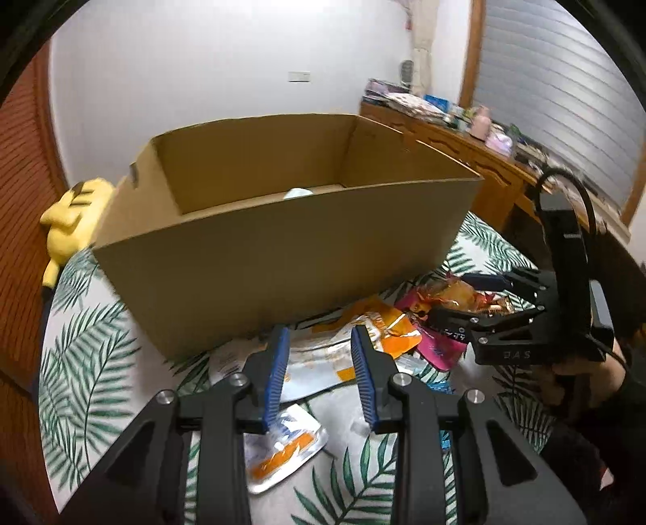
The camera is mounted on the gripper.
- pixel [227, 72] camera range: 126 cm
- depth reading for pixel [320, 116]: 31 cm
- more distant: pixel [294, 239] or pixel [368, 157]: Pixel [368, 157]
